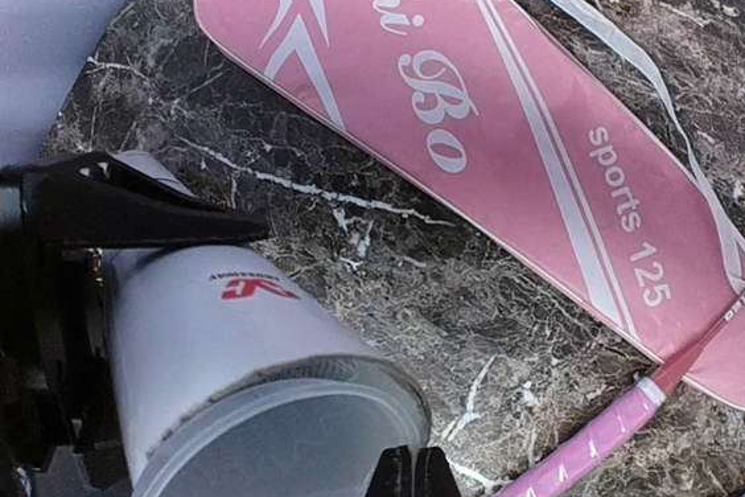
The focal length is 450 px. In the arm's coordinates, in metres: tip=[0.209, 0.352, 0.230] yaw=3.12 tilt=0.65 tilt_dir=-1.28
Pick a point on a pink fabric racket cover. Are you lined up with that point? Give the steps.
Pink fabric racket cover: at (374, 29)
Spot straight below the gripper: (483, 362)
Error right in the image ~ -0.081 m
Error up in the image ~ 0.267 m
Image right, in the arm's axes = (cos(yaw), sin(yaw)) = (cos(3.12), sin(3.12)) = (-1.000, 0.022)
Image up, in the arm's axes = (-sin(yaw), cos(yaw)) = (-0.022, -1.000)
Move = error right * image right + error up * image up = -0.081 * (-1.000, 0.022) + 0.267 * (-0.022, -1.000) = (0.075, -0.269) m
Target = tip + move = (0.209, 0.352) + (0.075, -0.269) = (0.284, 0.083) m
Distance to move = sqrt(0.075**2 + (-0.269)**2) = 0.279 m
Lined up (within 0.02 m)? 0.279 >= 0.02, so no
